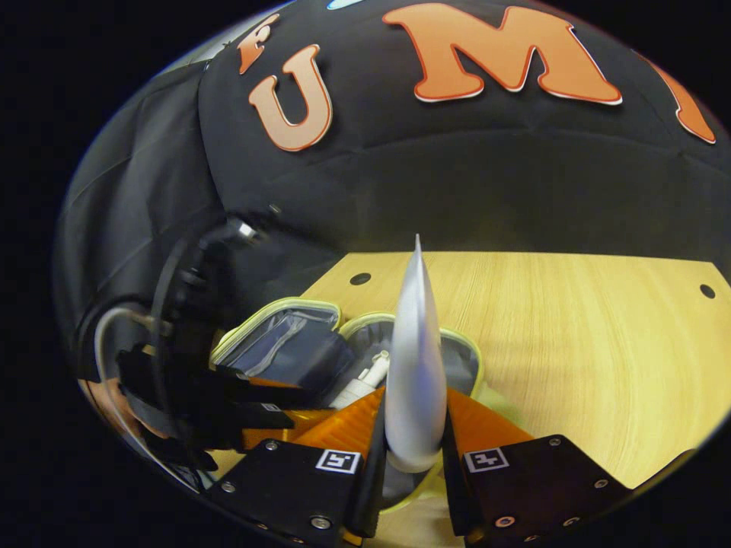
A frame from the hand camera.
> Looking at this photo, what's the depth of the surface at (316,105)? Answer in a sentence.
The camera is 40.3 cm from the surface at (316,105).
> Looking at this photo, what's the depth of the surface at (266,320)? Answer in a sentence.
The camera is 46.8 cm from the surface at (266,320).
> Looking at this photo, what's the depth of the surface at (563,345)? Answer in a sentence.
The camera is 24.6 cm from the surface at (563,345).
